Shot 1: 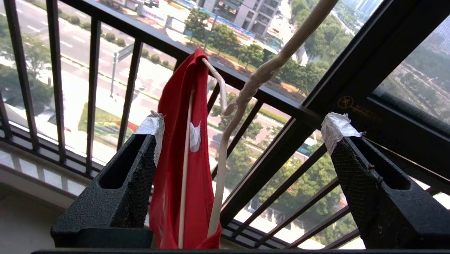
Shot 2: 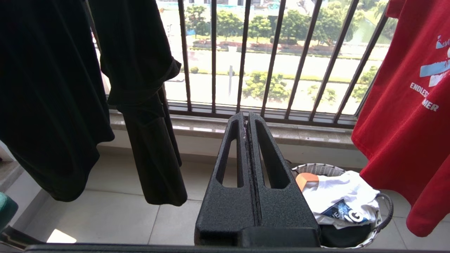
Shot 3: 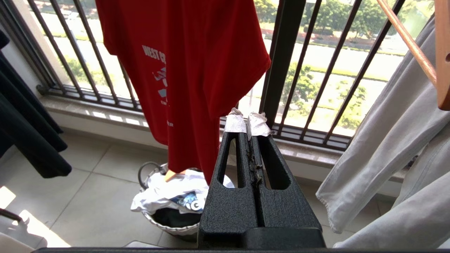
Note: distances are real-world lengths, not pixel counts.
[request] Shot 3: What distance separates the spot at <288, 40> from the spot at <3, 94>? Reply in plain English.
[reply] Roughly 1.007 m.
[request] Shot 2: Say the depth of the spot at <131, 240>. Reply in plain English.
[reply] Close to 0.996 m.
